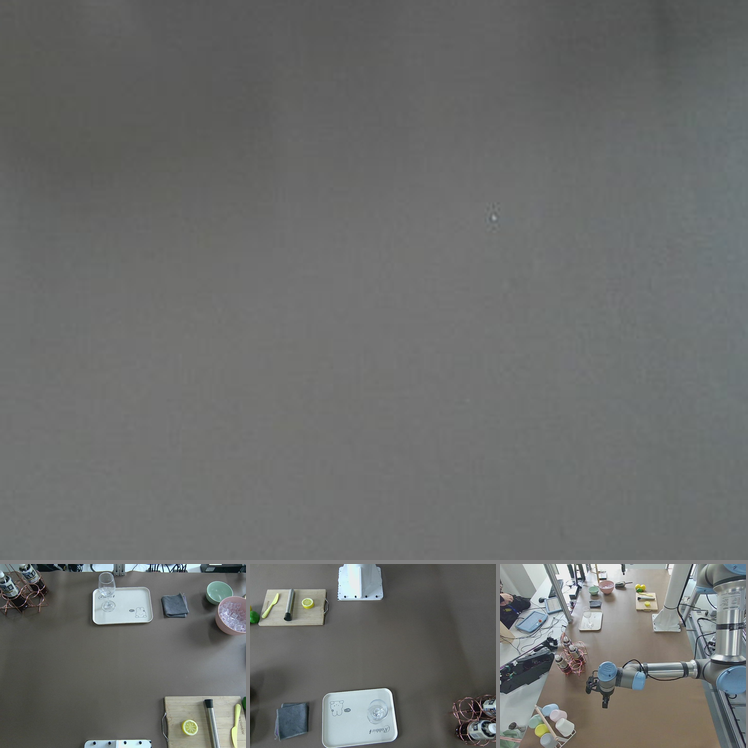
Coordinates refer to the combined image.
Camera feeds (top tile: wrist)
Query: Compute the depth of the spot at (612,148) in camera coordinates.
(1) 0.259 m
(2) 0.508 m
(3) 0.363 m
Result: (3) 0.363 m
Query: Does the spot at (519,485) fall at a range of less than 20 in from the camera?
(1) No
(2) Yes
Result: (2) Yes
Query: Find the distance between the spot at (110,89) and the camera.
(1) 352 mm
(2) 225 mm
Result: (1) 352 mm
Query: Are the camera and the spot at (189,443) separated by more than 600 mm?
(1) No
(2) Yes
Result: (1) No
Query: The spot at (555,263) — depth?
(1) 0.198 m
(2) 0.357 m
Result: (2) 0.357 m
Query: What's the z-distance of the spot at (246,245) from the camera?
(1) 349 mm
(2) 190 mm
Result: (1) 349 mm
